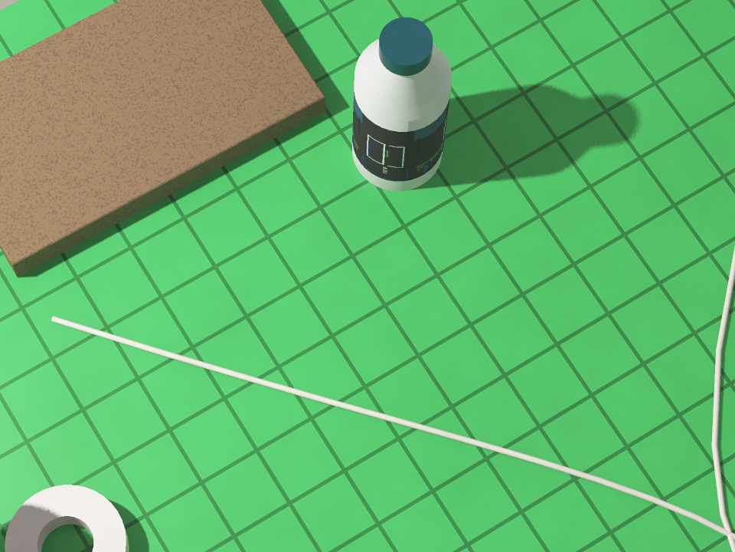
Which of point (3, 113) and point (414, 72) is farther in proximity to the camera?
point (3, 113)

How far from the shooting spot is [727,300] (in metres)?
1.241

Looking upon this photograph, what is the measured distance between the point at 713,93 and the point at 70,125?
401mm

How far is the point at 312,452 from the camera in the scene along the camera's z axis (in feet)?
3.955

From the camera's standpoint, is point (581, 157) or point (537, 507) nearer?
point (537, 507)

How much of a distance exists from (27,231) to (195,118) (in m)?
0.124

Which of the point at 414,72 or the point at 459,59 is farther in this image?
the point at 459,59

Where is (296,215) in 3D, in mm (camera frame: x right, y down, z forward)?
(-43, -37, 1258)

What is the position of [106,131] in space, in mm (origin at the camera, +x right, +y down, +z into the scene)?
(-159, -88, 1252)

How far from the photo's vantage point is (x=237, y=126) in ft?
4.118

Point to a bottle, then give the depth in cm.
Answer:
[400, 106], 116.5 cm

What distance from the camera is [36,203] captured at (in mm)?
1235

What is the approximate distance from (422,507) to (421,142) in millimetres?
213

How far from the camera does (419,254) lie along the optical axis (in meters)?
1.251

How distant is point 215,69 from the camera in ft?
4.163

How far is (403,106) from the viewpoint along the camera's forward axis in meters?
1.165

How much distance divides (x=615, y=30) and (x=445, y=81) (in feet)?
0.593

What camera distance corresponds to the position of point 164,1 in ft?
4.216
